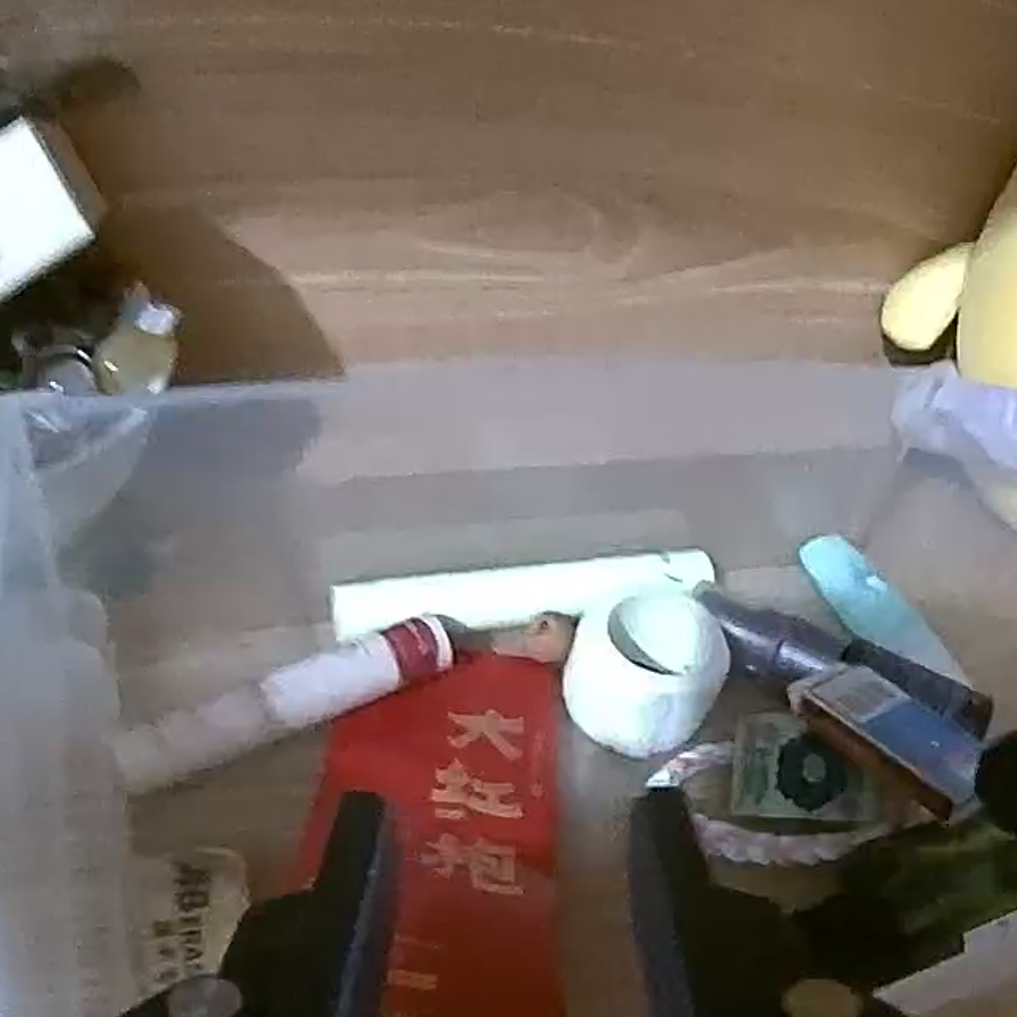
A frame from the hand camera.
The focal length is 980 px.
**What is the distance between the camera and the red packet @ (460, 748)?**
22.5 centimeters

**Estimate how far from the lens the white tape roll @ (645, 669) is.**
23.4 centimeters

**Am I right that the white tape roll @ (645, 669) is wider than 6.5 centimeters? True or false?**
false

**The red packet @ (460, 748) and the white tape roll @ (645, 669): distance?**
4.9 centimeters

